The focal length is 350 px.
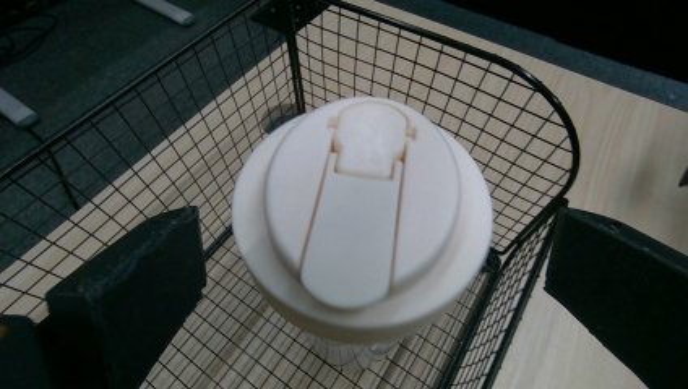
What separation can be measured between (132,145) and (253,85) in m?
1.030

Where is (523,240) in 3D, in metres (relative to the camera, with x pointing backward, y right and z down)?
(-0.255, 0.130, 0.033)

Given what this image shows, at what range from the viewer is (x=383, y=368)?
249 mm

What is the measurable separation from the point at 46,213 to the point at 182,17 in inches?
40.89

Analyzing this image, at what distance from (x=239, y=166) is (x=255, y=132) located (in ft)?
0.153

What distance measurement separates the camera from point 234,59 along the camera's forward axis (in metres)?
1.476

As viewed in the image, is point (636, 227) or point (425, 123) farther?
point (636, 227)

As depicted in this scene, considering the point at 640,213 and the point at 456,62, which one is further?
the point at 456,62

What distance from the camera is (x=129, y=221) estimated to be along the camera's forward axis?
12.34 inches

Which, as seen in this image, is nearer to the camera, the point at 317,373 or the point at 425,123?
the point at 425,123

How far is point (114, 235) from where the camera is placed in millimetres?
302

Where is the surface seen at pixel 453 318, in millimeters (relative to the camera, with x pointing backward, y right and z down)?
(-266, 83, 94)

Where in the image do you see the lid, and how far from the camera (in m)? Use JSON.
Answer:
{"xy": [365, 187], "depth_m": 0.101}

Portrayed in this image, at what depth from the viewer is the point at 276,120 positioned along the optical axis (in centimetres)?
37.9

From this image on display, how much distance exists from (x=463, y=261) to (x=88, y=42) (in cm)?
199.9

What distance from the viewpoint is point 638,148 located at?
35.0 centimetres

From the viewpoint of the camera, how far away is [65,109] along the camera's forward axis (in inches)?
52.69

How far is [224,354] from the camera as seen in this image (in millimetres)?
255
